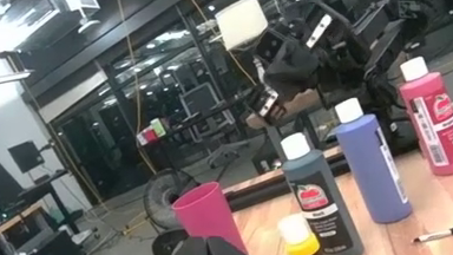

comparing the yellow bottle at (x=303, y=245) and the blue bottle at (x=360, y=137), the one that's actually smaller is the yellow bottle.
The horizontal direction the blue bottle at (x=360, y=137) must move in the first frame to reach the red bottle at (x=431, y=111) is right.
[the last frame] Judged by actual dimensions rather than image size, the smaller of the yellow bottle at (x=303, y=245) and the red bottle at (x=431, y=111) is the yellow bottle.
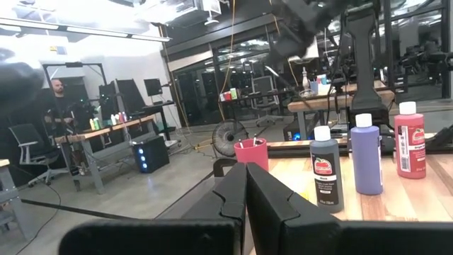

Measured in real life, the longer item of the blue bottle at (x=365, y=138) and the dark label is the blue bottle.
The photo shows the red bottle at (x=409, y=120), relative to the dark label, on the right.
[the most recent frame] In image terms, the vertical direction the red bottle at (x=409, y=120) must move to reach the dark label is down.
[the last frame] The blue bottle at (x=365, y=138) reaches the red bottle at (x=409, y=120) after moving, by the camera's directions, 10.2 centimeters right, 3.5 centimeters up and 2.1 centimeters forward.
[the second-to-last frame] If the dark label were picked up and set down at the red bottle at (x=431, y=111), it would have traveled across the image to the right.
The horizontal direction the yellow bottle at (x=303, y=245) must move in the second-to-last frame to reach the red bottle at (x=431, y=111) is right.
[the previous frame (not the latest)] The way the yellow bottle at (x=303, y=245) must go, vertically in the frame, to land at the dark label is up.
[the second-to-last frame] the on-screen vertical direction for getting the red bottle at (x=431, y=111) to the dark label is down
